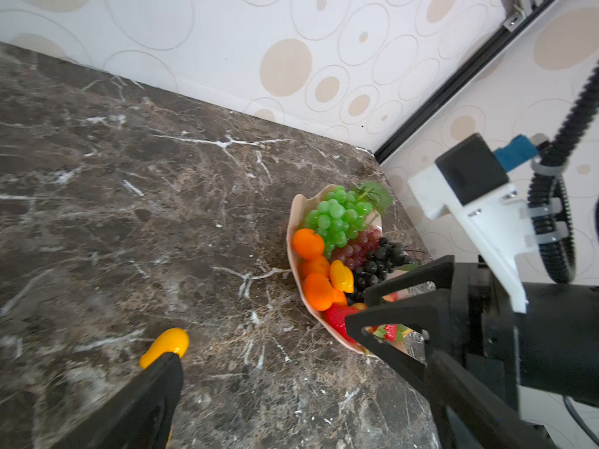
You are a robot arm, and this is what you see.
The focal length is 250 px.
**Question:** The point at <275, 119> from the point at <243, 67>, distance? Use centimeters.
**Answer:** around 12.4 cm

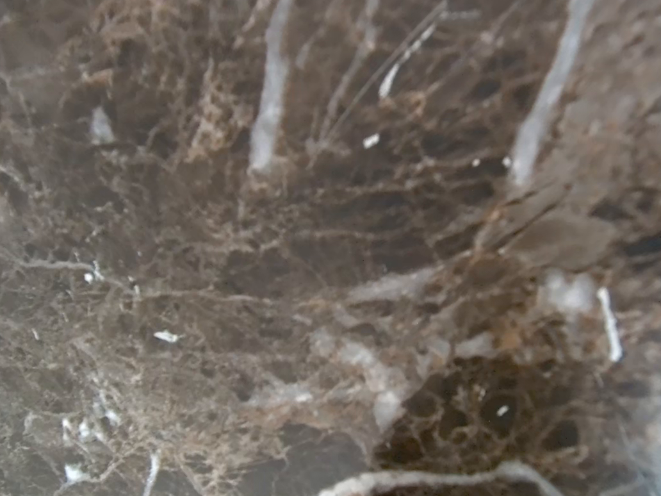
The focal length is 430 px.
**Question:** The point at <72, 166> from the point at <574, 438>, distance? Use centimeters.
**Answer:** around 13.3 cm

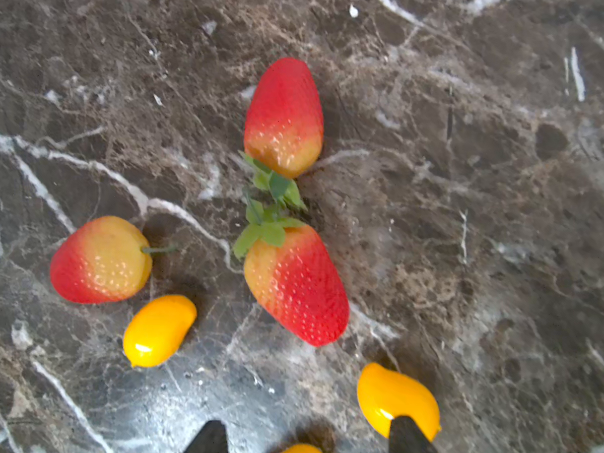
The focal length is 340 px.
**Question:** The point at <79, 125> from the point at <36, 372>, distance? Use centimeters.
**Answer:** around 13.8 cm

